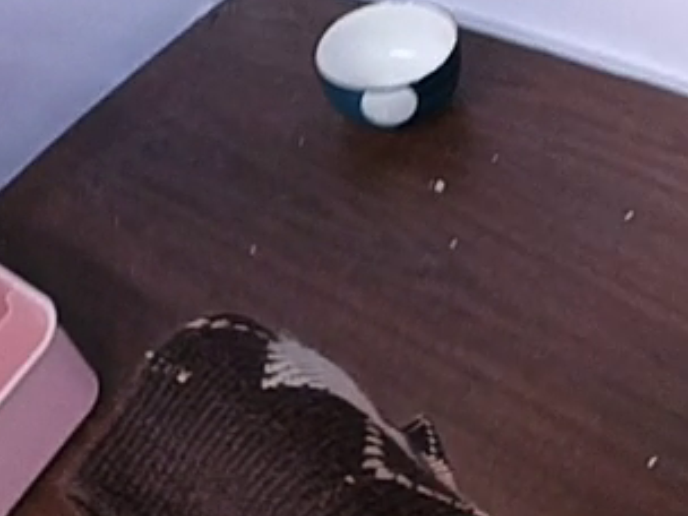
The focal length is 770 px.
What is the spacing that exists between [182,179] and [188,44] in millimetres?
199

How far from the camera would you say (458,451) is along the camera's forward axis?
0.428 metres

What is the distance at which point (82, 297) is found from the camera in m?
0.563

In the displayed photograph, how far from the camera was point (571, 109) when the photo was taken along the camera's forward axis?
0.576 metres

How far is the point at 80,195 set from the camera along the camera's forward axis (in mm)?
638

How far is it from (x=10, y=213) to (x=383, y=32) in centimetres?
36.4

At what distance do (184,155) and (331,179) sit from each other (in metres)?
0.141

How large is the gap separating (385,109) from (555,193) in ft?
0.450

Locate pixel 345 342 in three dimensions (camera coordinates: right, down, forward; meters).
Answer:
(0.001, 0.054, 0.490)

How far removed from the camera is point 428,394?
0.453 m

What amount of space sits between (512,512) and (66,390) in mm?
280

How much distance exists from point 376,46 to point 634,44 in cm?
21.5

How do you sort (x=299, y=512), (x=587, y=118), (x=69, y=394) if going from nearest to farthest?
(x=299, y=512)
(x=69, y=394)
(x=587, y=118)

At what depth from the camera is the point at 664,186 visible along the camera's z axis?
0.511 m

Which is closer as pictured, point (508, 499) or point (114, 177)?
point (508, 499)

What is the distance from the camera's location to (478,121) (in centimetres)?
58.8

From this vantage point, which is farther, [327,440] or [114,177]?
[114,177]

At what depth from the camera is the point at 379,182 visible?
570 mm

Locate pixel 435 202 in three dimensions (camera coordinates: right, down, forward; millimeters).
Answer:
(65, -40, 546)

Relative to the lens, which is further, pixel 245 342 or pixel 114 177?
pixel 114 177

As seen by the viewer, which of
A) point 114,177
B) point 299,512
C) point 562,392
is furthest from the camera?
point 114,177

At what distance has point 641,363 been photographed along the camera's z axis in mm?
433

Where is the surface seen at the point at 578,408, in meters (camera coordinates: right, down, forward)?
(0.135, 0.088, 0.425)
